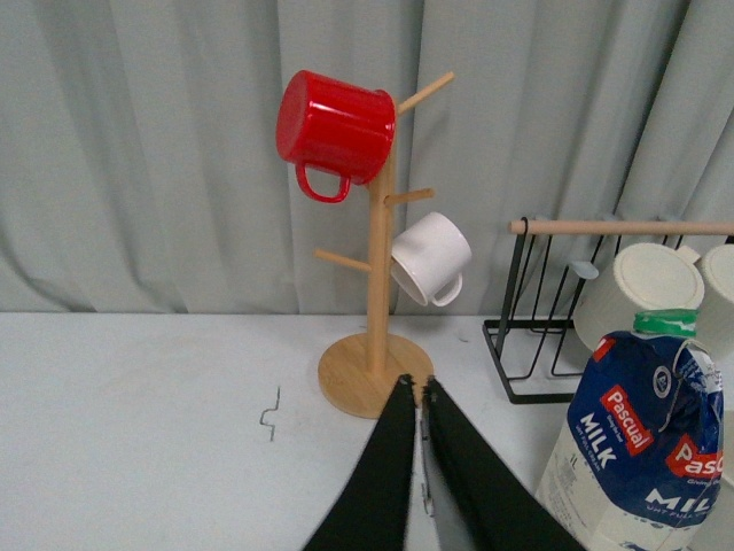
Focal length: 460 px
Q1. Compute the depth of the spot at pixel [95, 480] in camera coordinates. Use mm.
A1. 396 mm.

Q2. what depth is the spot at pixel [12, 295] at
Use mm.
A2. 578 mm.

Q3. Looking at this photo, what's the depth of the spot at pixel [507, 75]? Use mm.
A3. 415 mm.

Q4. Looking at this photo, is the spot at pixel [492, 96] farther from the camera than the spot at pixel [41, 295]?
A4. No.

